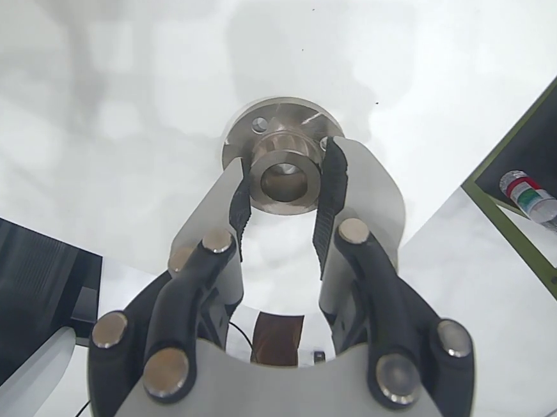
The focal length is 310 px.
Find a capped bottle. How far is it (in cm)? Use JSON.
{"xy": [537, 206], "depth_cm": 61.3}
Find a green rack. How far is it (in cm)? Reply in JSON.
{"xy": [531, 253], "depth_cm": 47.6}
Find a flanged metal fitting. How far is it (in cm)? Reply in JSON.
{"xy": [275, 123], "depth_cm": 12.5}
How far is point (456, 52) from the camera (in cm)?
11.4
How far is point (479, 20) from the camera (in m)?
0.108
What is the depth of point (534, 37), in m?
0.109
